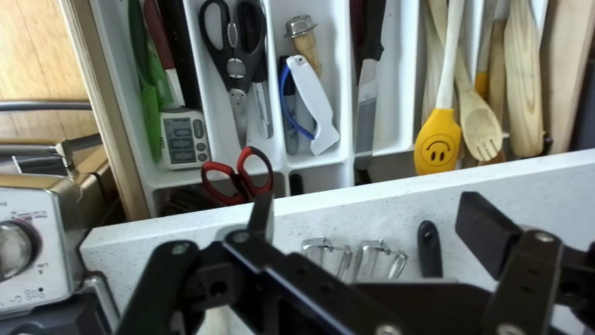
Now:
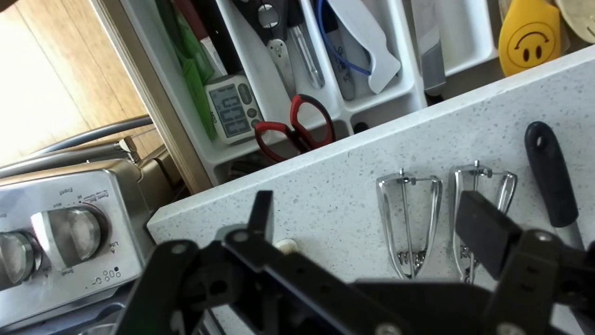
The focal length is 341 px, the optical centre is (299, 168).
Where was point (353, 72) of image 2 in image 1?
[299, 133]
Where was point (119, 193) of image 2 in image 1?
[59, 216]
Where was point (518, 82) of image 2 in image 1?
[421, 186]
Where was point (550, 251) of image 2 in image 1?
on the gripper
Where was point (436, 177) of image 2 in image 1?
[348, 248]
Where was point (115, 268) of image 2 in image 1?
[39, 288]
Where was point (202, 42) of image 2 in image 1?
[167, 71]
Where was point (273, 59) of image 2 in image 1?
[231, 104]
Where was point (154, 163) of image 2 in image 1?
[93, 178]
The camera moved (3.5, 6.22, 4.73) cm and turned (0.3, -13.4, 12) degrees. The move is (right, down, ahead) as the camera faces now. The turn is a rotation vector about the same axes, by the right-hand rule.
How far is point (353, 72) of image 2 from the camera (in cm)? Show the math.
Same point in image 1: (299, 133)
Lens distortion: small
Corrected for the turn = (299, 133) rotated by (-0.3, 13.4, -12) degrees = (372, 126)
Parallax in y = 126 - 72 = 54 px
Pixels from centre = 126 - 168 = -42 px
Depth = (focal length · move down - pixels from centre · move ahead) / parallax = (341 · 6.22 - (-42) · 4.73) / 54 = (2121.02 - (-198.66)) / 54 = 2319.68 / 54 = 43.0 cm
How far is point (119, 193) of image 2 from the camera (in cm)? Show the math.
Same point in image 1: (59, 216)
Lens distortion: small
Corrected for the turn = (59, 216) rotated by (-0.3, 13.4, -12) degrees = (175, 248)
Parallax in x = 175 - 119 = 56 px
Pixels from centre = 175 - 299 = -124 px
Depth = (focal length · move right - pixels from centre · move ahead) / parallax = (341 · 3.5 - (-124) · 4.73) / 56 = (1193.5 - (-586.52)) / 56 = 1780.02 / 56 = 31.8 cm
